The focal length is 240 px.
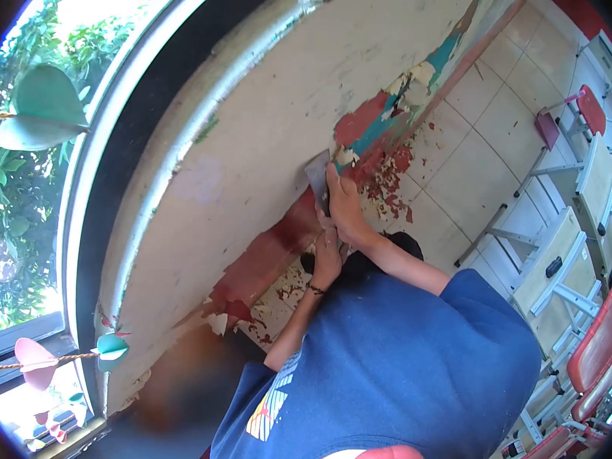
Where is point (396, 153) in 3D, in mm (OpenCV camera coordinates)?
(559, -472, 1320)

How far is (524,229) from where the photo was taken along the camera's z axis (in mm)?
1047

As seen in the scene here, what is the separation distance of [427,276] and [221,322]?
58.3 centimetres

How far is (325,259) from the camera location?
420 millimetres

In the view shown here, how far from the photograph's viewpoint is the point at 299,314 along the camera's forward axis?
43.6 centimetres

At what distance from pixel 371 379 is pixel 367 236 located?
0.224m

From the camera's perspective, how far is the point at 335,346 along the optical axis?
0.901ft

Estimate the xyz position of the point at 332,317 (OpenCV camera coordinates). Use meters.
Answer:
(0.041, 0.140, 0.353)

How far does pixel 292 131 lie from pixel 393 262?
26.7cm

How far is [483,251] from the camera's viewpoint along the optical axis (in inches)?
47.28

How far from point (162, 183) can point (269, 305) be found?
5.481 ft

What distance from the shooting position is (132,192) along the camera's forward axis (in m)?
0.144

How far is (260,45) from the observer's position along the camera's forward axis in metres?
0.109

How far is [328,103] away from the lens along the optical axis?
230mm

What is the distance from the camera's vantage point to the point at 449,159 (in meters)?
1.276

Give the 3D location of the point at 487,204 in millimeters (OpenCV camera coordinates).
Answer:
(1202, -170, 1205)
